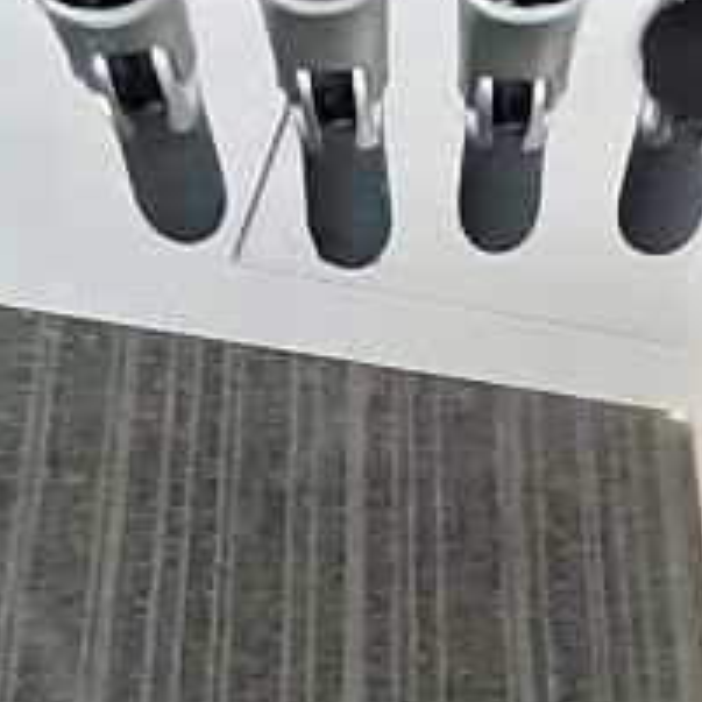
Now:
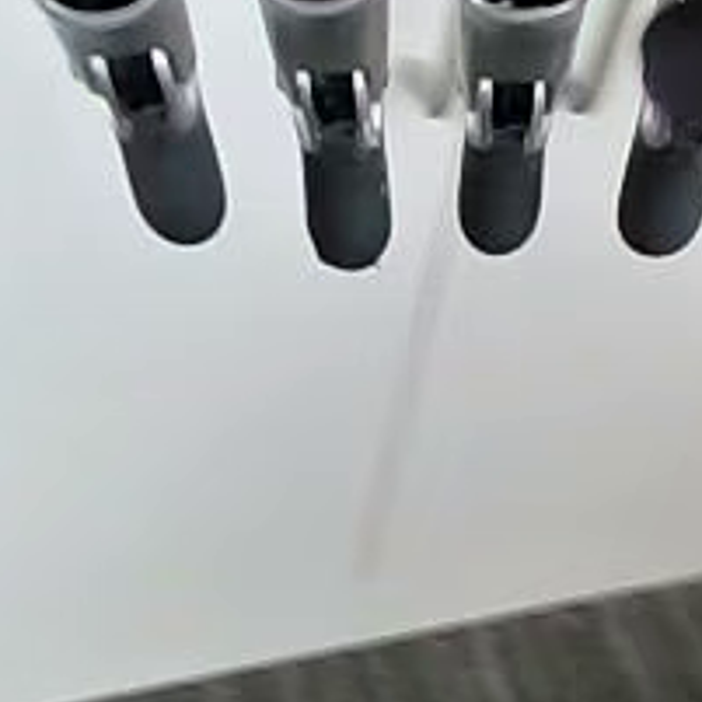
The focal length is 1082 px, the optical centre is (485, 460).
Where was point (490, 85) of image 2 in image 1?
on the gripper
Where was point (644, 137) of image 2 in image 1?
on the gripper
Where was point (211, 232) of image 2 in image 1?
moved
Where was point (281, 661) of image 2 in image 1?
[128, 328]
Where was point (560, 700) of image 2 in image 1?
[412, 468]
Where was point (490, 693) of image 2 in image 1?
[344, 439]
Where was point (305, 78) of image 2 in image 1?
on the gripper
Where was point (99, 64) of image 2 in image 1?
on the gripper
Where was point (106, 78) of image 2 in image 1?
on the gripper
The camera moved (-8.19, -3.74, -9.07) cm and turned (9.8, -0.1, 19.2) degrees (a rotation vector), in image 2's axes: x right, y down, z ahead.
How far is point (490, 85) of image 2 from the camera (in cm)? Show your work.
Match in image 1: it moves with the camera, so can't triangulate
Depth by eye ≈ 14.0 cm
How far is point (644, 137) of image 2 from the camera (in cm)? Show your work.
Match in image 1: it moves with the camera, so can't triangulate
Depth by eye ≈ 13.3 cm
